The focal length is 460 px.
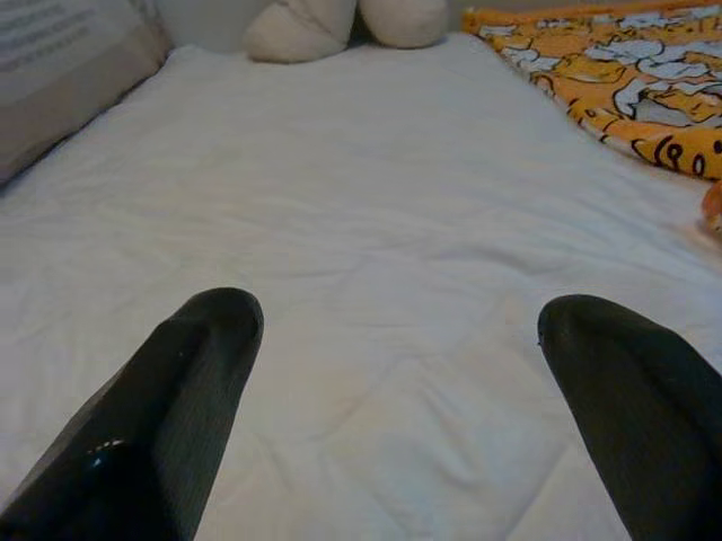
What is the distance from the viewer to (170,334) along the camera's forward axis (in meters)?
0.075

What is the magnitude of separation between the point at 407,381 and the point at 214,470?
248 millimetres

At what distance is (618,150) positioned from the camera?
0.582 metres

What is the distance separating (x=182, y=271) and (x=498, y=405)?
0.310m

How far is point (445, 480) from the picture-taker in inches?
10.64

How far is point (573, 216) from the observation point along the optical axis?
470mm

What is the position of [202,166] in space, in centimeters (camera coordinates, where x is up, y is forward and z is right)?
(14.3, 62.3, -22.6)

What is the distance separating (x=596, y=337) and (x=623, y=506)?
0.028 metres

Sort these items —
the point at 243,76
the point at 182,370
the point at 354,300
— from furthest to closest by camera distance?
the point at 243,76, the point at 354,300, the point at 182,370

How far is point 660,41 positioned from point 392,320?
95.3 cm

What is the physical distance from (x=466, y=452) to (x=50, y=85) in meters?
0.791

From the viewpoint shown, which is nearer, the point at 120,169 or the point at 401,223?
the point at 401,223

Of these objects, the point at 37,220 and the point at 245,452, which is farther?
the point at 37,220

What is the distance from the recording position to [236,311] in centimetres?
9.1

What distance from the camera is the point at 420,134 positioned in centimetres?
66.5

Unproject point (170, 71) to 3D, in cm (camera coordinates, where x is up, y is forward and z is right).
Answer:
(44.7, 101.5, -44.1)

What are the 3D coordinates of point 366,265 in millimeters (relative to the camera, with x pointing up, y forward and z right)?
(5, 426, -1)

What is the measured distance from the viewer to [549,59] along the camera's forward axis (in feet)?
2.885

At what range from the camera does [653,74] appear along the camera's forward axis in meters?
0.770

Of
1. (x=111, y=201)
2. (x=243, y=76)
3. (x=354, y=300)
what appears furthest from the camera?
(x=243, y=76)

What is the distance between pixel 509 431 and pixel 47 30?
2.819 feet

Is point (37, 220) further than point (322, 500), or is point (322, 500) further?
point (37, 220)

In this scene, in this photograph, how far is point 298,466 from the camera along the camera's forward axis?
27.9 cm
